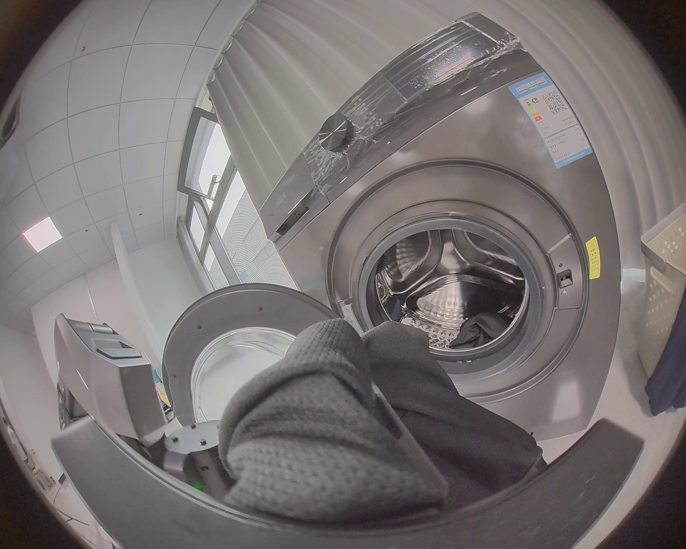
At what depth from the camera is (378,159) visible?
0.759ft

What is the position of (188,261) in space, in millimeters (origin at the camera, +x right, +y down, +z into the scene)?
(-3000, -250, 2925)

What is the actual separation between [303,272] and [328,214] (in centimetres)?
16.0

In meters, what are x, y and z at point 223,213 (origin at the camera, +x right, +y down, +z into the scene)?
(-1.577, -0.795, 2.093)

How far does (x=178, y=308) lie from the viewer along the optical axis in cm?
260.2

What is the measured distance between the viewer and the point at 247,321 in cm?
32.2

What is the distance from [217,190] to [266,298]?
7.781 ft

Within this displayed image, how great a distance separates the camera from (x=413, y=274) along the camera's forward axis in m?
0.591

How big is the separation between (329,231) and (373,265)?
10.2 cm

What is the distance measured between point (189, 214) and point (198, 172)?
1043mm

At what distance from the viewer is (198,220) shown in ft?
8.309

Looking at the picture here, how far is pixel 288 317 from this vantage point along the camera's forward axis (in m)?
0.344

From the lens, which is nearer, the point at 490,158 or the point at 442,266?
the point at 490,158

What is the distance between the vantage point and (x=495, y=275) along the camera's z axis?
1.435 ft

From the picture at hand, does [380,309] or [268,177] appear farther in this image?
[268,177]

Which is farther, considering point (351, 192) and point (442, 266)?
point (442, 266)

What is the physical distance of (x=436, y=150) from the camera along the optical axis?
0.190 metres

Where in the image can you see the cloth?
(344, 415)
